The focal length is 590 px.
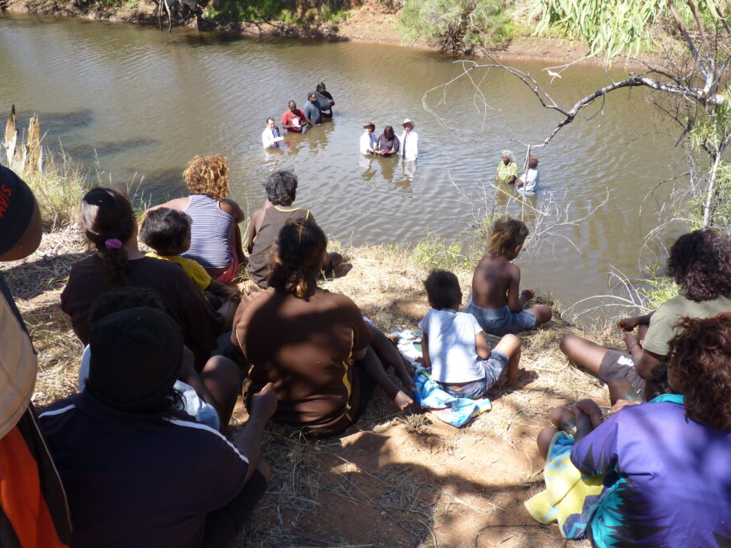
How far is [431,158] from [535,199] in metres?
2.64

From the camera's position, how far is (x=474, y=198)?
1058 centimetres

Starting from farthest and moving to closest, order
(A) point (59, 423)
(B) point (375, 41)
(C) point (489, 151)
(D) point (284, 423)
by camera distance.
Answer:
(B) point (375, 41), (C) point (489, 151), (D) point (284, 423), (A) point (59, 423)

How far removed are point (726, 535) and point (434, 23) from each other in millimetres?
20960

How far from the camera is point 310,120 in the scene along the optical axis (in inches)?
554

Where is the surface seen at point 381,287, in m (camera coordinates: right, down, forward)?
(0.14, 0.12, 5.24)

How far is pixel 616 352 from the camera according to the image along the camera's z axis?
3.71m

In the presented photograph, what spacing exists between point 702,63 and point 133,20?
1047 inches

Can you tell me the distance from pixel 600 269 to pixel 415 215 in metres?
3.08

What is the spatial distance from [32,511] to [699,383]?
209 centimetres

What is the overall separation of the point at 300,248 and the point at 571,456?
1479 mm

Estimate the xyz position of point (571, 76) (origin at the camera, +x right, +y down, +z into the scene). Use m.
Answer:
(5.96, -5.71, 17.41)

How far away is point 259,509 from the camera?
2590 mm

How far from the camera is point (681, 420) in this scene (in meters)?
2.11

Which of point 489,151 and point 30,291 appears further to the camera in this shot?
point 489,151

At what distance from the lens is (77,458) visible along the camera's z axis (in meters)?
1.71

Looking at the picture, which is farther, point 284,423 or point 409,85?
point 409,85

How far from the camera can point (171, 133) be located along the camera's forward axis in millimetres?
13474

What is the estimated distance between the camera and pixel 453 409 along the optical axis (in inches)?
130

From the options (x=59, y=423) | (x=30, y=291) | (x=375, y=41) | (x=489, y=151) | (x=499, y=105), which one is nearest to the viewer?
(x=59, y=423)

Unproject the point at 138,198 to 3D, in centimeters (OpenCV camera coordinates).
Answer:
(-396, -132, 1021)

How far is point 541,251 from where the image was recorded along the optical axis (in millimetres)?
8918

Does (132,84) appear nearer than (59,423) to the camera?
No
